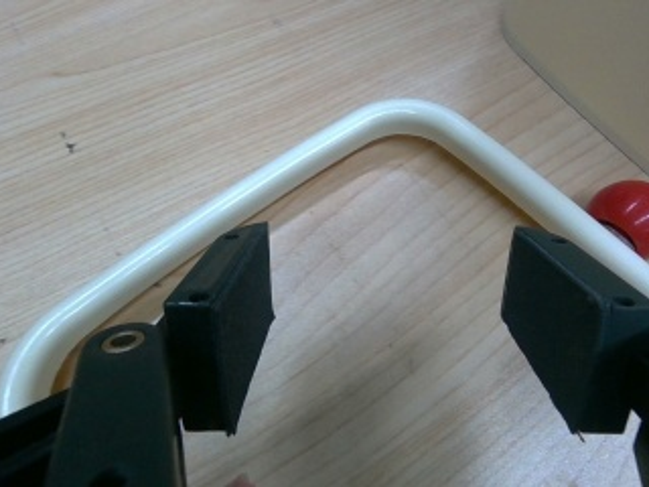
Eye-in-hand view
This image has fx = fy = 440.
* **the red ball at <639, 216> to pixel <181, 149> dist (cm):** 15
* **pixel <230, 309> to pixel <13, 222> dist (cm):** 12
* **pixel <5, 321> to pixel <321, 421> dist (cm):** 10
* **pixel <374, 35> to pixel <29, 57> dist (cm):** 14
